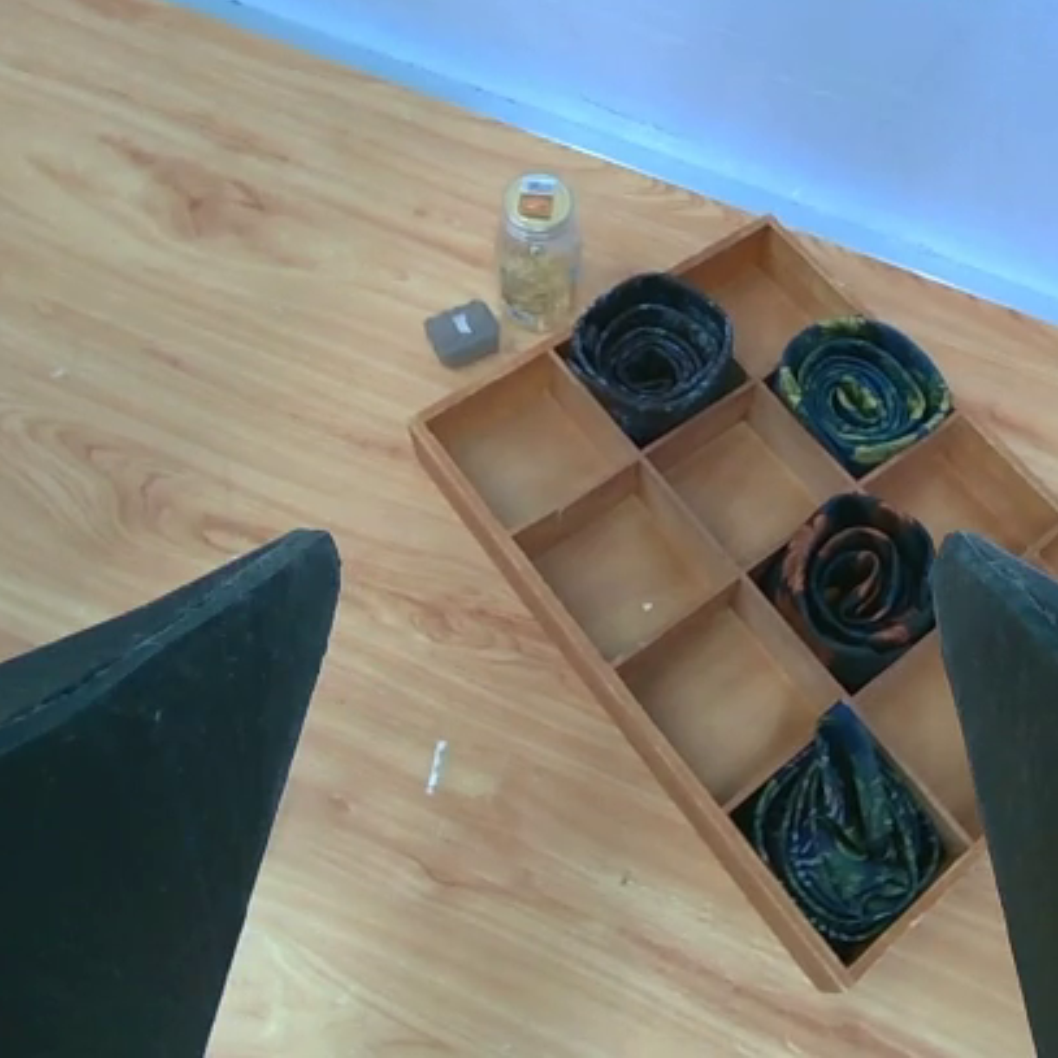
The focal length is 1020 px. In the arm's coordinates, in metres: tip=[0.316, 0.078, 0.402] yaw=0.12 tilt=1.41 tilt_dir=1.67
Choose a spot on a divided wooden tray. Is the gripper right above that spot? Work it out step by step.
Divided wooden tray: at (632, 666)
Going straight down, the gripper lands at: (569, 883)
Error right in the picture ≈ 0.026 m
Error up in the picture ≈ 0.100 m
Picture right, in the arm's axes = (cos(yaw), sin(yaw)) = (cos(0.12), sin(0.12)) = (0.993, 0.120)
Picture up, in the arm's axes = (-sin(yaw), cos(yaw)) = (-0.120, 0.993)
Move = error right * picture right + error up * picture up = 0.026 * (0.993, 0.120) + 0.100 * (-0.120, 0.993) = (0.014, 0.102) m
Target = tip + move = (0.316, 0.078) + (0.014, 0.102) = (0.330, 0.180) m
Distance to move = sqrt(0.014^2 + 0.102^2) = 0.103 m
Lined up (within 0.02 m)? 0.103 >= 0.02, so no
